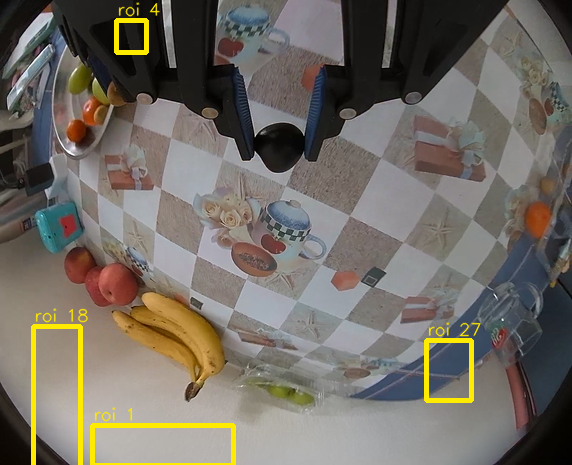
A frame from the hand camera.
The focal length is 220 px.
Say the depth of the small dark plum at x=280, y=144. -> around 11.1 centimeters
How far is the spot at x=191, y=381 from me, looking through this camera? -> around 25.5 centimeters
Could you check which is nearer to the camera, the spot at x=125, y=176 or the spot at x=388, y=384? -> the spot at x=125, y=176
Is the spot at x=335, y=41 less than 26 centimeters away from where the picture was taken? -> yes
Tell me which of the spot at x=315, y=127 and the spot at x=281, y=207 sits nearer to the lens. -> the spot at x=315, y=127
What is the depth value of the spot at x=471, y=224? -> around 17.5 centimeters
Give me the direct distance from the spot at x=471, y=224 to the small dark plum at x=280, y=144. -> around 22.2 centimeters
